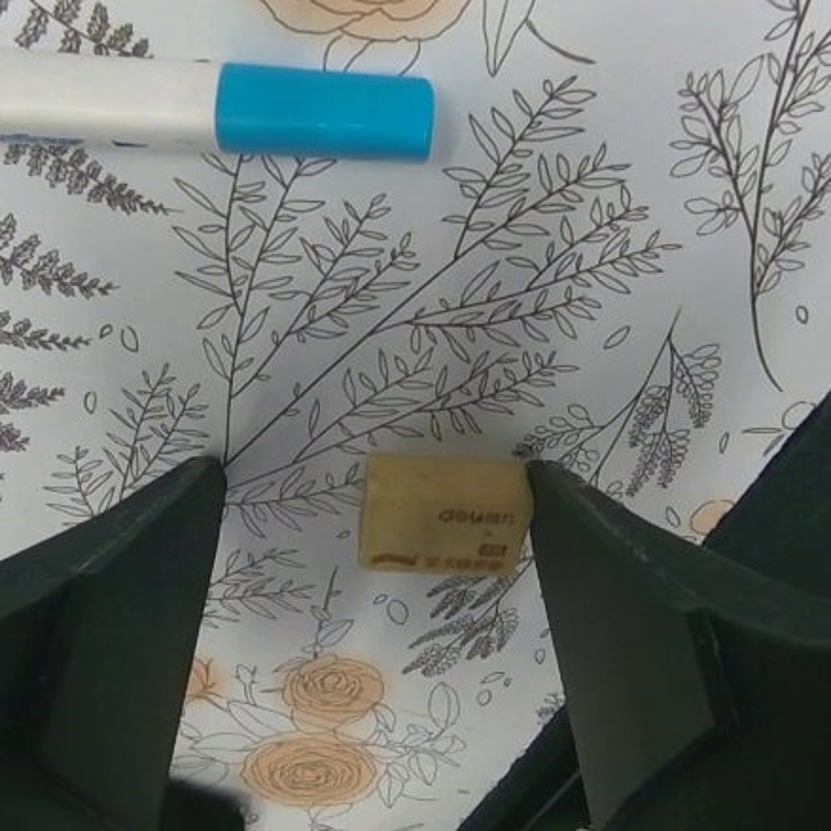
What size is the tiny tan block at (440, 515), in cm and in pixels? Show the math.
True size ≈ 3.3 cm
Edge pixels: (361, 511), (529, 521)
Size in the image = √((529 - 361)² + (521 - 511)²) = 168 px
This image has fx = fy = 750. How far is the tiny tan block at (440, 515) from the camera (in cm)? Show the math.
Distance = focal length · true size / size in the image = 750 · 3.3 / 168 = 14.7 cm
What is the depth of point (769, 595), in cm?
8.0
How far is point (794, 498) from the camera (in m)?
0.162
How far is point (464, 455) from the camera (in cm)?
15.0
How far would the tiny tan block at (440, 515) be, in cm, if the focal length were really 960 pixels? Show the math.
Distance = focal length · true size / size in the image = 960 · 3.3 / 168 = 18.9 cm
